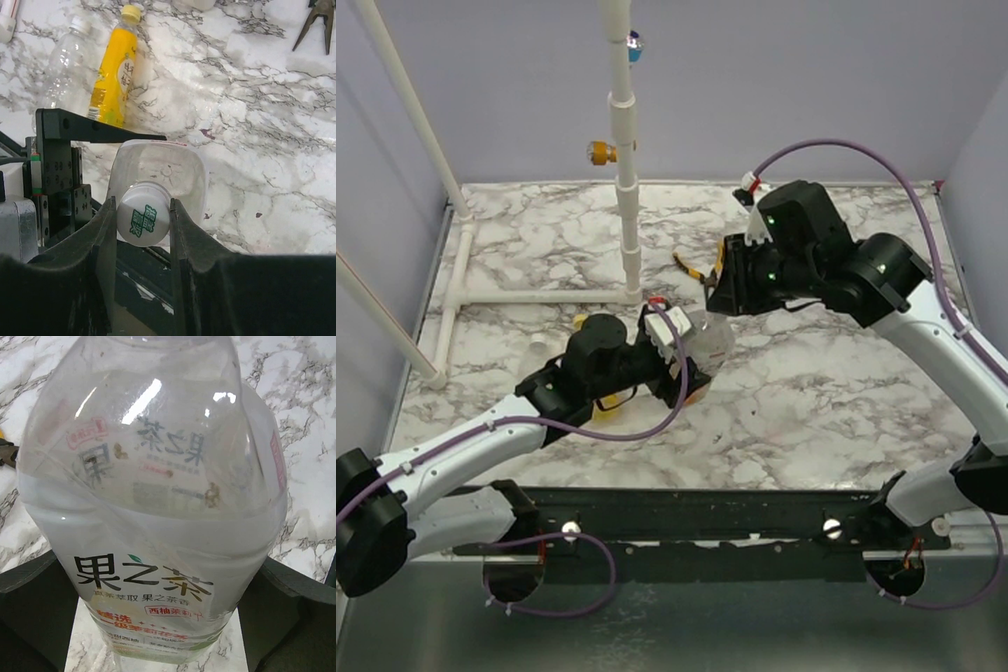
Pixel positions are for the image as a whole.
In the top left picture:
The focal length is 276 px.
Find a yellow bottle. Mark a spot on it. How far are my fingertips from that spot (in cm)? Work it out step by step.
Where the fingertips would meet: pixel (147, 205), depth ~ 14.9 cm
Yellow bottle: pixel (115, 70), depth ~ 40.8 cm
Forward = object depth - fingertip depth = 40.8 - 14.9 = 25.9 cm
Right of the fingertips ~ -5.7 cm
Down from the fingertips ~ -16.8 cm
Total distance = sqrt(forward**2 + right**2 + down**2) = sqrt(25.9**2 + (-5.7)**2 + (-16.8)**2) = 31.4 cm
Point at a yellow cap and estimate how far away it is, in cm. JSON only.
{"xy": [131, 13], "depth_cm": 42.6}
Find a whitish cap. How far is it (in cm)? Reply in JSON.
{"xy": [142, 222], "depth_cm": 13.9}
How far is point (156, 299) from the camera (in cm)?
49.1
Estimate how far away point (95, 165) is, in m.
0.51
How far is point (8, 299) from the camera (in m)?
0.04
